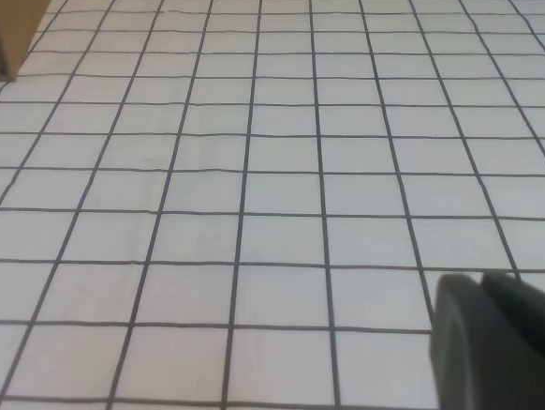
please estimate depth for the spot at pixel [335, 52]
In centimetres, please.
about 47.2 cm

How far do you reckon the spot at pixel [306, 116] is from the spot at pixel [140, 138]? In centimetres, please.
about 11.6 cm

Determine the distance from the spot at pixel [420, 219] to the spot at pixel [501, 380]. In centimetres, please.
about 25.3 cm

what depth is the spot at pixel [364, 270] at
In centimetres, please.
about 29.3 cm

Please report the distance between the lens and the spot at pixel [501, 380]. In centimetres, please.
about 7.5 cm

